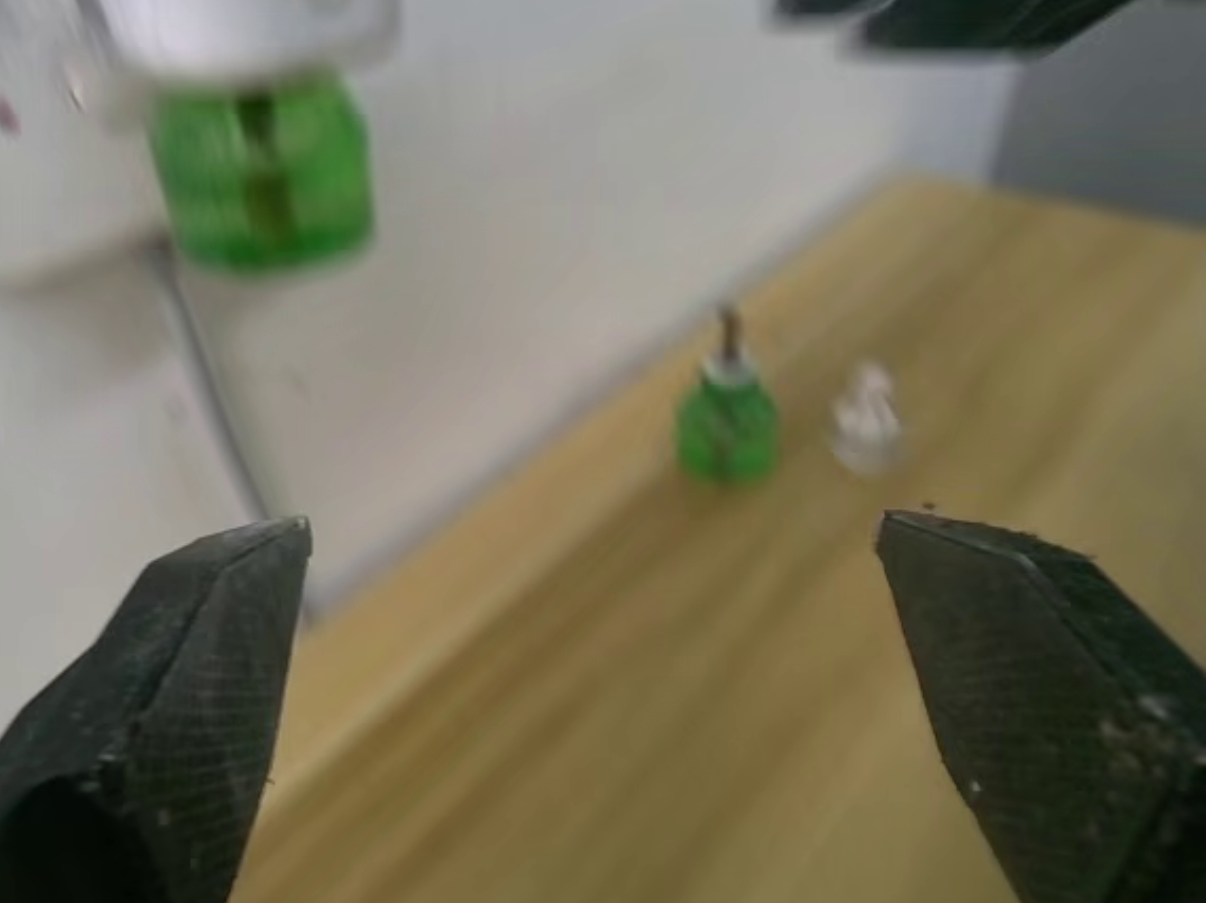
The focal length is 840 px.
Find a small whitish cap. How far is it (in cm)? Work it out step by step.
Position in the image: (866, 417)
Opposite edges: (834, 417), (898, 417)
Apparent size = 898 − 834 = 64 px
Real size ≈ 2.6 cm
Distance = focal length × real size / apparent size = 840 × 2.6 / 64 = 34.1 cm
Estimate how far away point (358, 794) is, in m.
0.27
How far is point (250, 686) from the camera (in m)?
0.08
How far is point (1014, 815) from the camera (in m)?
0.07
